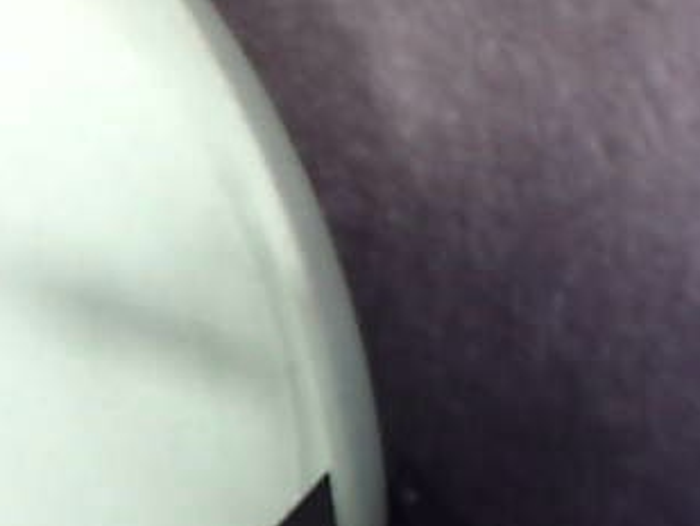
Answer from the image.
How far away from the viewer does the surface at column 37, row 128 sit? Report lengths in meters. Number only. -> 0.152
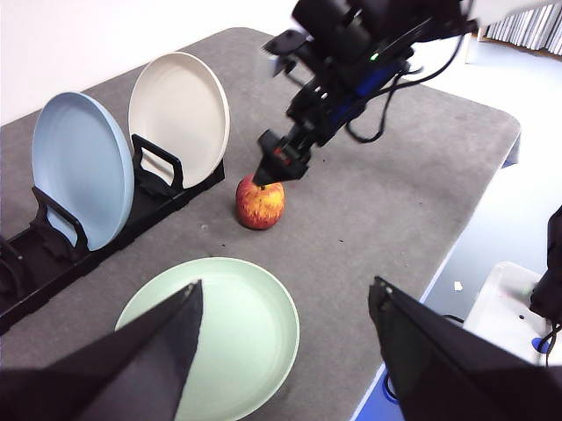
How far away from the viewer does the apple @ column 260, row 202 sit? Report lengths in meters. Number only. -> 0.533
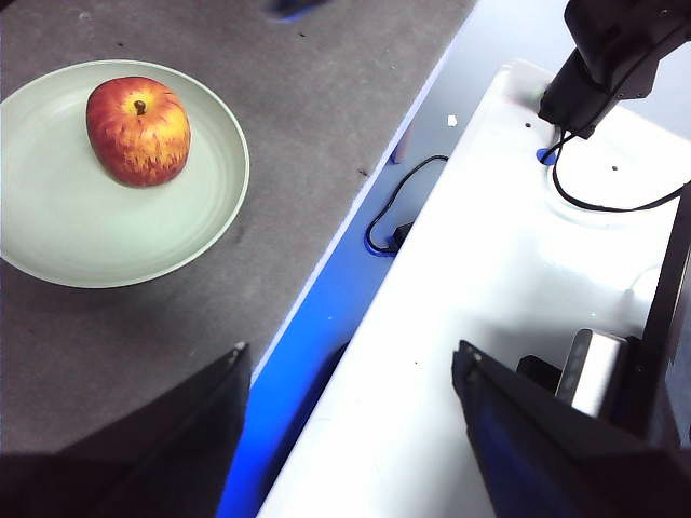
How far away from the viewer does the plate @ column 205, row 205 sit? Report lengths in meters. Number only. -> 0.384
